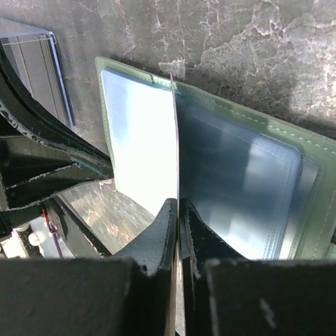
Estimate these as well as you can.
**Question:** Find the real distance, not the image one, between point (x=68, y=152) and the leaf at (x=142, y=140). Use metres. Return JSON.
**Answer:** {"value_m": 0.056}

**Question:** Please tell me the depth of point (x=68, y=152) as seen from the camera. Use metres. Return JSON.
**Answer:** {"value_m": 0.204}

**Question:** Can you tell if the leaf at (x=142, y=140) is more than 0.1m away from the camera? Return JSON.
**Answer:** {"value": true}

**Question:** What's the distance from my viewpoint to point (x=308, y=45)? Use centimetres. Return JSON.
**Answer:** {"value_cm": 9.0}

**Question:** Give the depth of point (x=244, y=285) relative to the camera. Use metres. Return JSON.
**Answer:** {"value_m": 0.031}

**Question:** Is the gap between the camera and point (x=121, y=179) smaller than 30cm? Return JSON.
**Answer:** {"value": true}

